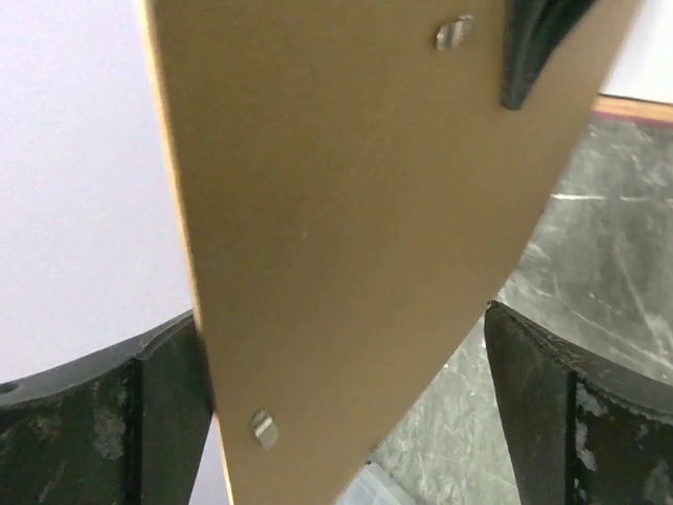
What's the camera's distance to the board at column 351, row 210? No need to be exact. Spell it out. One hundred thirty-four millimetres.
Estimate, in the real 3D scene, the distance from pixel column 208, row 188 to the board at column 351, row 210. No need to be exact. Spell it out. Fifty-one millimetres.
distance camera pixel column 454, row 420
No need to be exact. Spell it out. Five hundred thirty-six millimetres.
distance camera pixel column 1, row 40
No need to be exact. Spell it out. Four hundred eighty-seven millimetres.
distance pixel column 24, row 114 and pixel column 454, row 420
No need to be exact. Spell it out. Five hundred eighty-seven millimetres.
How much distance separates the camera from pixel column 609, row 101? No need to be exact. Spell it out. Four hundred thirty-seven millimetres.
Need depth of pixel column 643, row 186 from the camera. No need to be exact. Spell it out. Four hundred eleven millimetres.
From where this photo was taken, how far away is pixel column 24, row 114? No need to be exact. Spell it out. Five hundred six millimetres.
